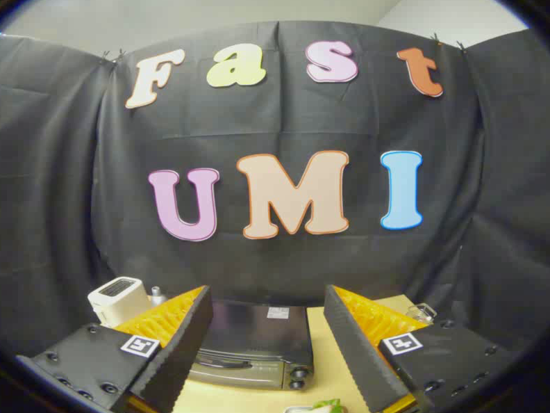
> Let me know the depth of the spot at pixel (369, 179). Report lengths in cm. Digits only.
72.8
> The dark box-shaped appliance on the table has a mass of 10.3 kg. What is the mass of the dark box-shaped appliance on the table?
10.3 kg
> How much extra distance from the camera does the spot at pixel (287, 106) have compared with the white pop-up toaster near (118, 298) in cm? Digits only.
20.8
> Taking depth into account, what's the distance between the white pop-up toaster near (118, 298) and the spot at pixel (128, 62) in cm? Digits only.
122.2
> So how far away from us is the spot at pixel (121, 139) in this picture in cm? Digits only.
78.7
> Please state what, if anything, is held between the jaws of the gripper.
The gripper is not holding anything; its jaws are open and empty.
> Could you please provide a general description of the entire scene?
The jaws of an open gripper extend over a pale yellow tabletop on which a dark, box-shaped appliance and several smaller items rest. Behind the table, a black cloth backdrop displays large multicoloured letters.
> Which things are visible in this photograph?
Visible are a pair of black and yellow gripper jaws, a dark box-shaped appliance, a white box-shaped device, a green and white item, a pale yellow tabletop, and colourful letters on a black cloth.
